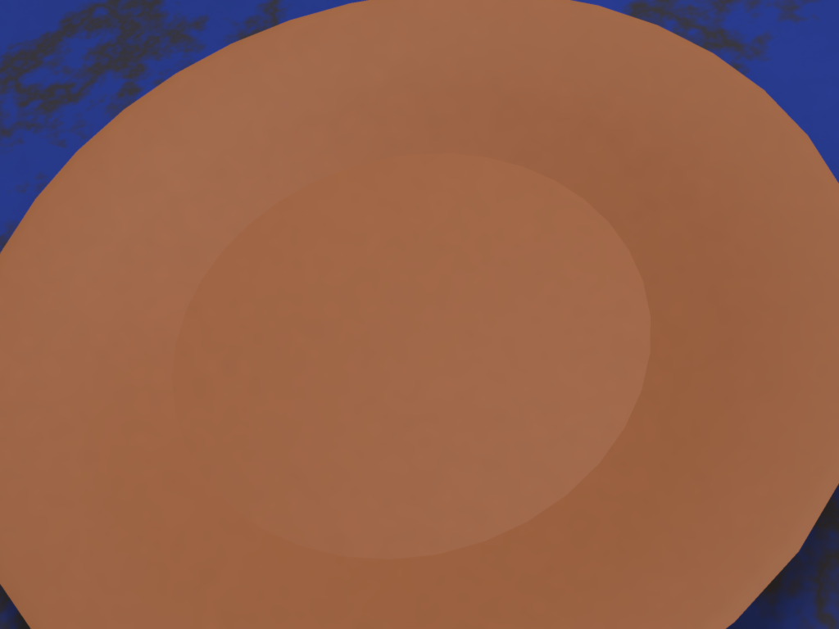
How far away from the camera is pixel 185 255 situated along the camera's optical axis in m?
0.242

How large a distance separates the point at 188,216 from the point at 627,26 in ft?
0.365

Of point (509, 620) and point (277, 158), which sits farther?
point (277, 158)

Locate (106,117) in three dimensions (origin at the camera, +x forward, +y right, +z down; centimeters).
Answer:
(28.6, -8.6, -5.4)

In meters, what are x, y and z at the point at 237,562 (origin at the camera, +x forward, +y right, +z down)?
(0.194, -0.034, 0.046)

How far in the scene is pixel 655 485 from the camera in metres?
0.188

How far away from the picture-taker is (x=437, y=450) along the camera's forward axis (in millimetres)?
205

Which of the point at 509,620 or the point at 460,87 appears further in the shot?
the point at 460,87

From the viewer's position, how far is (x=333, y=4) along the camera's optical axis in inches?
11.71

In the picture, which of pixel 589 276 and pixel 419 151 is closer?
pixel 589 276

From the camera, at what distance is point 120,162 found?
248 millimetres

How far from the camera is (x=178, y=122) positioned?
25.4 centimetres

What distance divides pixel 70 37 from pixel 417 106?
0.395ft

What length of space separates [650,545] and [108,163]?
5.99 inches

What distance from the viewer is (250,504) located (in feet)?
0.672

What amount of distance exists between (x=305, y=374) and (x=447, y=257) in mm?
41

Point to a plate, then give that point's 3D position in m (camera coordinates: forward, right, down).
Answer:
[423,335], at (0.221, 0.001, 0.004)

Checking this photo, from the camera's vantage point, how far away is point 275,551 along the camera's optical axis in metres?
0.197
